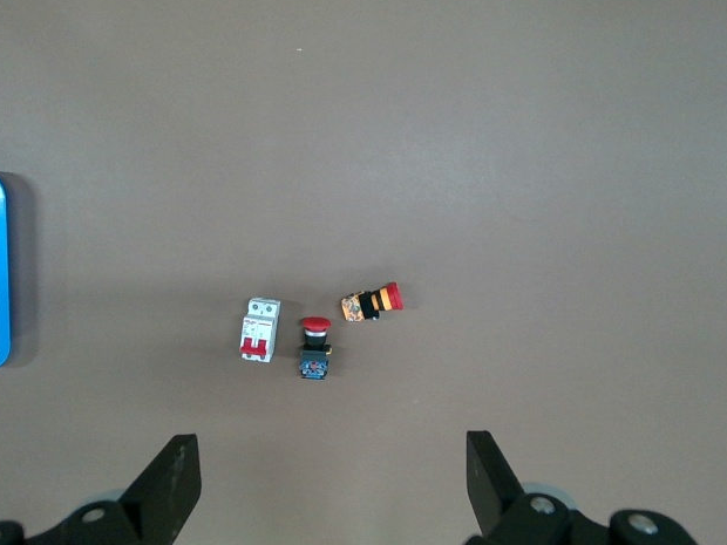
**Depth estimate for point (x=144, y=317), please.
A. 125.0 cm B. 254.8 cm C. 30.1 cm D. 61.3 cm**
D

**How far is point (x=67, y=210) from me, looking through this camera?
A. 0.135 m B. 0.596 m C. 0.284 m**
B

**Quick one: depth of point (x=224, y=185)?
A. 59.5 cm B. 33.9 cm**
A

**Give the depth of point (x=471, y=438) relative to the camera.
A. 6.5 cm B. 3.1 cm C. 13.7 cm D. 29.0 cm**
C

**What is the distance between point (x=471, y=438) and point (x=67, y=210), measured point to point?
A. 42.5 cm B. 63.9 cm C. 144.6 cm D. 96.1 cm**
B

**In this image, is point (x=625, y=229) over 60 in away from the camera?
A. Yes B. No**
B

